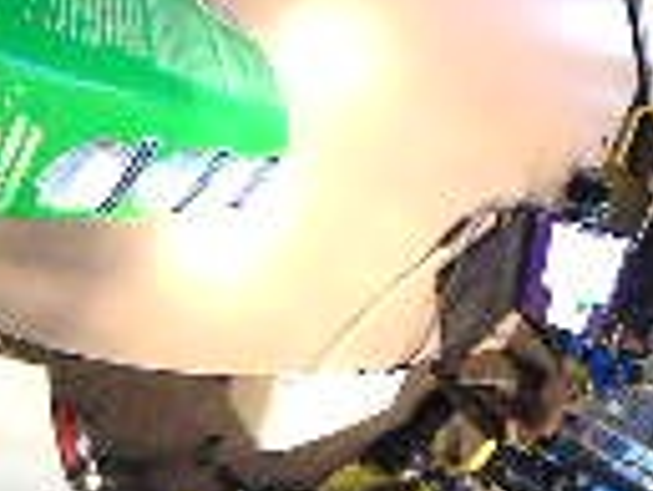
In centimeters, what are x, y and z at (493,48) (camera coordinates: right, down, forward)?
(22.1, -26.0, 43.4)

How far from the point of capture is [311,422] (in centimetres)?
143.3

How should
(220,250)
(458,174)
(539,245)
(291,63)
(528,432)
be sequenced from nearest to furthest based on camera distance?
(291,63) → (220,250) → (458,174) → (539,245) → (528,432)

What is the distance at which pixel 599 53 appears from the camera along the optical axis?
2.044 feet

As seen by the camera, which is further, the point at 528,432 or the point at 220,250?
the point at 528,432

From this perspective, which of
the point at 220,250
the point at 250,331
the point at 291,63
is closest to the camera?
the point at 291,63

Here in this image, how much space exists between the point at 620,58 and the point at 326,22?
0.888 meters

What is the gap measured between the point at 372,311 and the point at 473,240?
0.728 ft

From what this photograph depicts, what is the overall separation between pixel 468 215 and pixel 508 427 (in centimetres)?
129.9

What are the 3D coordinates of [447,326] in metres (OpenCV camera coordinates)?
(0.213, 0.159, 0.716)

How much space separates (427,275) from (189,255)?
378mm

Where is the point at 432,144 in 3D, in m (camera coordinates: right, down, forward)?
(0.133, -0.125, 0.467)

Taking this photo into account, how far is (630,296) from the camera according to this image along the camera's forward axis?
136.1 cm

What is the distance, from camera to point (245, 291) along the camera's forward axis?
1.421ft

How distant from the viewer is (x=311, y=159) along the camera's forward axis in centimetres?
38.4

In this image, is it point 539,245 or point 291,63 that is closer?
point 291,63

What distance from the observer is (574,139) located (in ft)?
2.396

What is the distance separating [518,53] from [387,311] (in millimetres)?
447

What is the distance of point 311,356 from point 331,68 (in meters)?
0.388

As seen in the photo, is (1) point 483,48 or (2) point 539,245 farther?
(2) point 539,245

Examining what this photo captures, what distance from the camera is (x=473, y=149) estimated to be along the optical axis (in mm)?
520

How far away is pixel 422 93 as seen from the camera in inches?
16.18

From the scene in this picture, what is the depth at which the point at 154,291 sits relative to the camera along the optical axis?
14.83 inches
